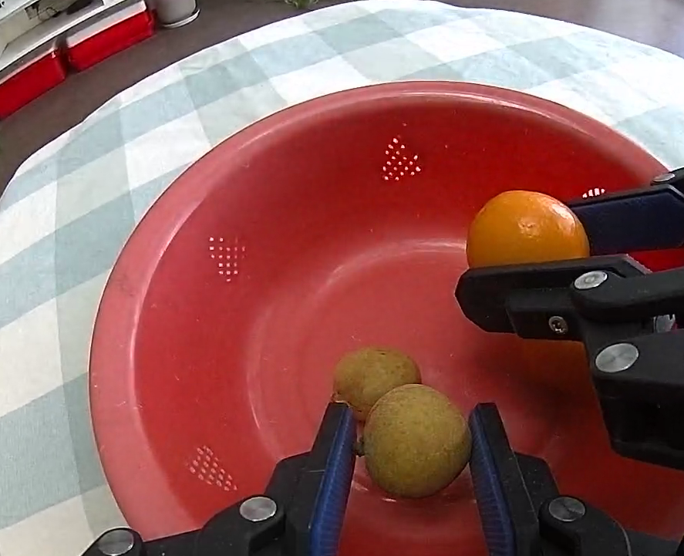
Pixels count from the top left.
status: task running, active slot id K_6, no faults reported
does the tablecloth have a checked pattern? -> yes, it's got a checked pattern.
How far away does the point at (673,290) sit from the point where this was shot in centimeters? Roughly is fine. Number only. -> 7
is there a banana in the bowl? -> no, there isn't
how far away is the brown-skinned fruit seen at (417,449) from the camera in this shot
Report lengths in centimeters. Roughly is fine. Number only. -> 11
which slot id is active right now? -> K_6
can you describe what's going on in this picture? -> two black grippers are reaching into a big red plastic bowl on a table with a pale green and white checked cloth. one is holding a round brown fruit with another brown one just behind it, and the other has an orange fruit. some red containers are visible off in the background.
